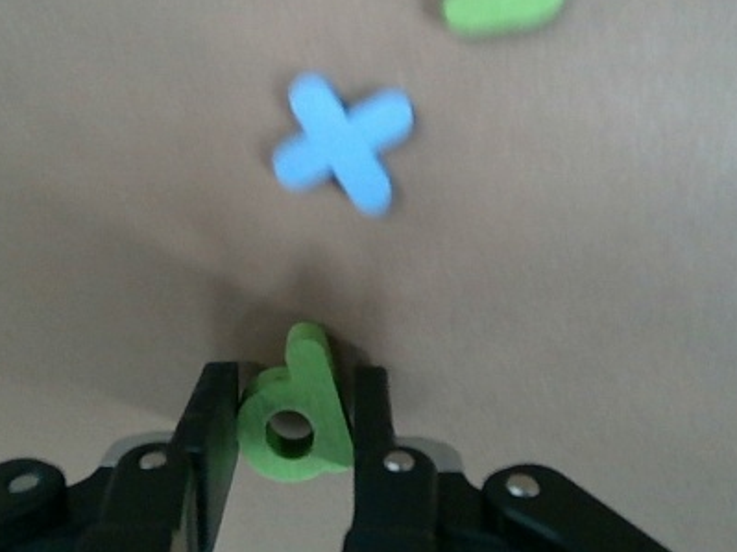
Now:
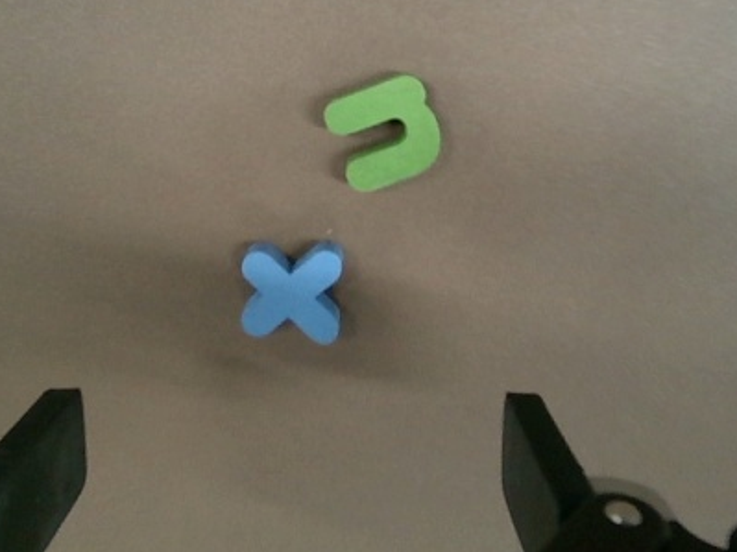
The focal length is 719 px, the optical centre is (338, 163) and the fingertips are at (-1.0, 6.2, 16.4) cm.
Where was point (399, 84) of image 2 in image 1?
out of view
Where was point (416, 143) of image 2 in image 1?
out of view
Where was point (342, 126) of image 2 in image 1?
out of view
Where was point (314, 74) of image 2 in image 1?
out of view
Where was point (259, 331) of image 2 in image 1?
[293, 179]
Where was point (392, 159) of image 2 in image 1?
[505, 1]
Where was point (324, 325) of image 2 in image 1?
[373, 188]
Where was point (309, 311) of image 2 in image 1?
[359, 166]
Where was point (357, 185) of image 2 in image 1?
[456, 28]
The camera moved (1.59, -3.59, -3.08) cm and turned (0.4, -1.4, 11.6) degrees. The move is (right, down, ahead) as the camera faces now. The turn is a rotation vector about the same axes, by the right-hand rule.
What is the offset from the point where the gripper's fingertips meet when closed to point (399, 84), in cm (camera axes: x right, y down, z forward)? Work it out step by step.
Same point in image 1: out of view, so can't triangulate
Depth by eye: about 16.3 cm
Right of the camera = (x - centre x) * depth / focal length = (399 - 338) * 16.3 / 719 = 1.4 cm
Down from the camera = (y - centre y) * depth / focal length = (84 - 163) * 16.3 / 719 = -1.8 cm
From the fingertips = (right, down, depth) - fingertips = (1.4, -1.8, 16.3) - (-1.0, 6.2, 16.4) = (2.4, -8.0, -0.1) cm
Is that point where the fingertips would close? no
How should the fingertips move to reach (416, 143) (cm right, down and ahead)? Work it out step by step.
Same point in image 1: out of view, so can't triangulate
Depth by eye: about 16.6 cm
Right of the camera = (x - centre x) * depth / focal length = (416 - 338) * 16.6 / 719 = 1.8 cm
Down from the camera = (y - centre y) * depth / focal length = (143 - 163) * 16.6 / 719 = -0.5 cm
From the fingertips = (right, down, depth) - fingertips = (1.8, -0.5, 16.6) - (-1.0, 6.2, 16.4) = (2.8, -6.7, 0.2) cm
Is that point where the fingertips would close? no
